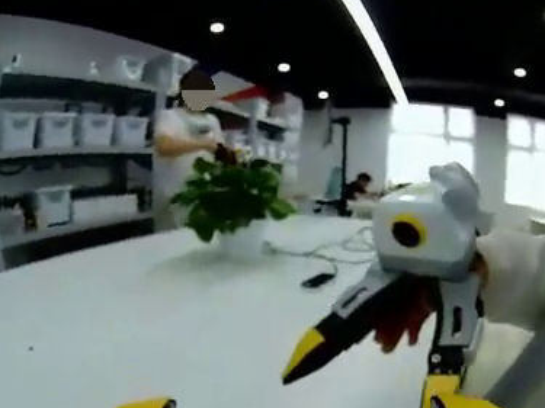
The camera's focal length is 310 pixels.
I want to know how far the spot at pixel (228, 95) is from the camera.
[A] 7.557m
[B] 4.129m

B

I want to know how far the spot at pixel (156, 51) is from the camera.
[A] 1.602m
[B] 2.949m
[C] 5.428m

B

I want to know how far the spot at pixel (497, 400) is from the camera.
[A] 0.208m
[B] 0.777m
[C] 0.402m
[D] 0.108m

A

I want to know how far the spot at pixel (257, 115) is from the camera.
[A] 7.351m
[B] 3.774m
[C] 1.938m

B

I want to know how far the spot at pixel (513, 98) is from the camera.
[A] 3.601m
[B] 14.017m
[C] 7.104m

A

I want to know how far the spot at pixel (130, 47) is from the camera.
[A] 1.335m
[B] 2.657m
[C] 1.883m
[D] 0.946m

B

